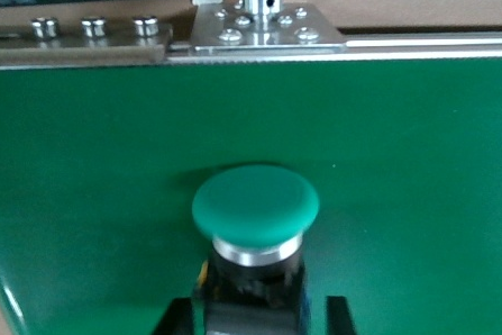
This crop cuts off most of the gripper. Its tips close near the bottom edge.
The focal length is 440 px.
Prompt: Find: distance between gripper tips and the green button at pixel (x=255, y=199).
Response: It measures 0.053 metres.

